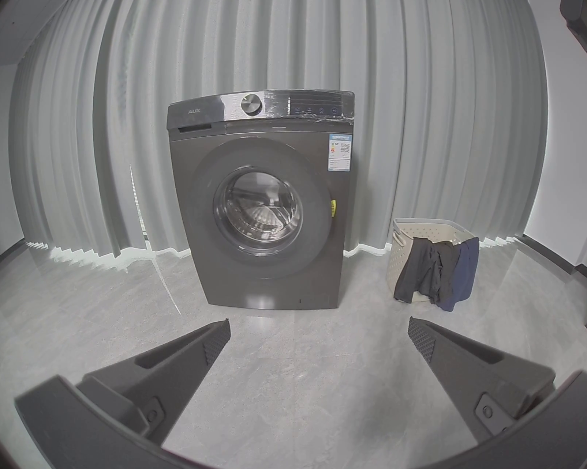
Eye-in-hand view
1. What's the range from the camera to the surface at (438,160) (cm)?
96.6cm
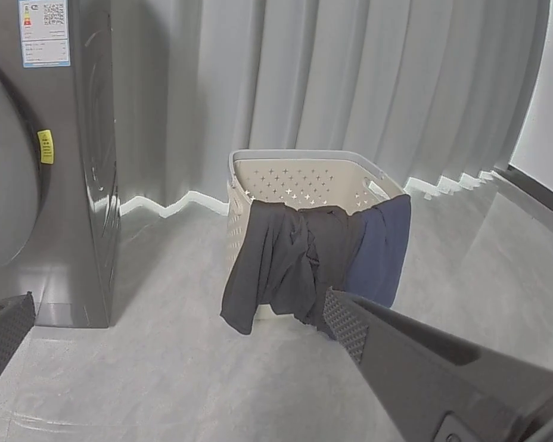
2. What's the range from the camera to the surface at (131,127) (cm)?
88.1cm
